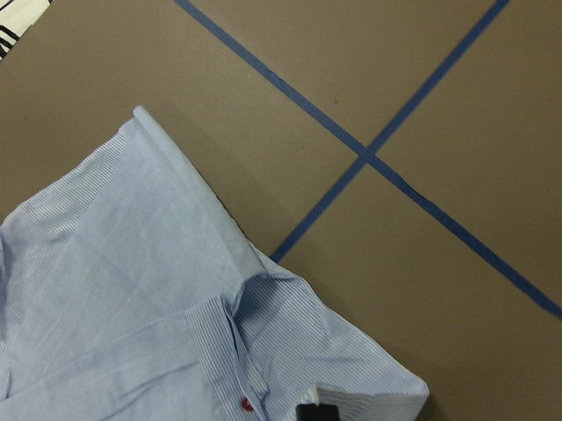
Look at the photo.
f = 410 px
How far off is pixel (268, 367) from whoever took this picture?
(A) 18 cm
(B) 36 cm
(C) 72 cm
B
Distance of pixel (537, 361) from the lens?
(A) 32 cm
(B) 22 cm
A
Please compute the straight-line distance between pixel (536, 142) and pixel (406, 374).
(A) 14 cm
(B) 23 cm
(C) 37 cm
B
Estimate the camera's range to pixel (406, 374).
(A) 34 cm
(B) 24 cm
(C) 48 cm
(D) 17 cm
A
